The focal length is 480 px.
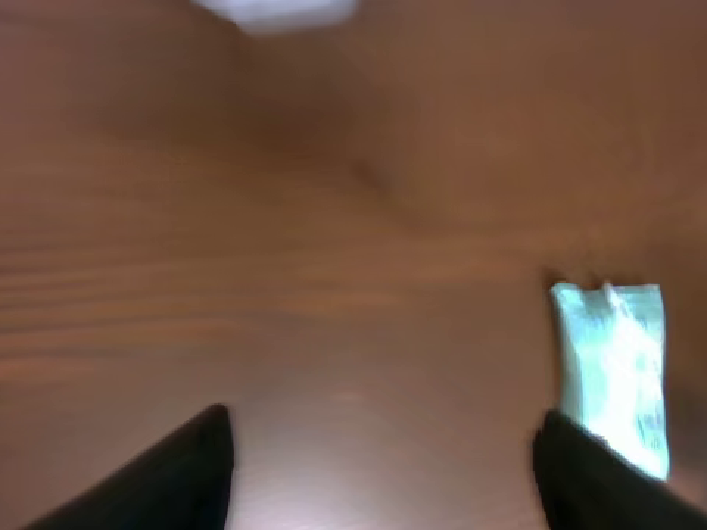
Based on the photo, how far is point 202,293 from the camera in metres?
0.299

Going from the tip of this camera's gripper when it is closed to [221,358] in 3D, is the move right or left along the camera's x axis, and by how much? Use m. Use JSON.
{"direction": "left", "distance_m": 0.084}

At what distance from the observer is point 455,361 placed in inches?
12.45

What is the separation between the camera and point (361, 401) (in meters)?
0.304

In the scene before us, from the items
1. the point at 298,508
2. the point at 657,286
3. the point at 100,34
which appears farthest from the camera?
the point at 657,286

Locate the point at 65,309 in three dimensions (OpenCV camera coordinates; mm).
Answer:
(-168, 26, 287)

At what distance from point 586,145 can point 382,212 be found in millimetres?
170

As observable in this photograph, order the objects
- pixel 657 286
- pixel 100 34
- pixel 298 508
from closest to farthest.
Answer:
pixel 298 508
pixel 100 34
pixel 657 286

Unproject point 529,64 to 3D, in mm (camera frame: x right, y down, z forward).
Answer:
(133, -153, 355)

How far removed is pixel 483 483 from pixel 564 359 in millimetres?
100

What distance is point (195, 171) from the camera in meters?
0.309

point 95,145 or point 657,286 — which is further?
point 657,286

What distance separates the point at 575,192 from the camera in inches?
13.61

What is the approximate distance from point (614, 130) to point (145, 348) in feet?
1.203

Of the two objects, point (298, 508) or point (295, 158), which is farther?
point (295, 158)

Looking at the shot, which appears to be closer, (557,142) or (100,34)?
(100,34)

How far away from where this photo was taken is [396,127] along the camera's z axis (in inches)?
13.08

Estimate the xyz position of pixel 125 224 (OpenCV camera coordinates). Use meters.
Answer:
(-0.138, -0.025, 0.298)

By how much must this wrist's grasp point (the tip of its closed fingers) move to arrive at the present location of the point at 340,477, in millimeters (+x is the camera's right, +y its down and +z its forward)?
(-12, 98, 201)

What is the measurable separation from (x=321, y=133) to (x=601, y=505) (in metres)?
0.292

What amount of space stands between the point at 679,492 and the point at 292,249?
323 mm

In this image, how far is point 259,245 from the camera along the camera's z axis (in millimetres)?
308

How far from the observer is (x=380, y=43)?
33.9cm

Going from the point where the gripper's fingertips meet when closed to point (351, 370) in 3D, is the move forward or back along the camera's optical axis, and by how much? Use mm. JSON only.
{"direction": "forward", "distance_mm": 211}

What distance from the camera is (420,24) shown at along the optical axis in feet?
1.133

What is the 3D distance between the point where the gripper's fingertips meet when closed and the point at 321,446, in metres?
0.218

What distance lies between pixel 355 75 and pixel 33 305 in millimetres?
247
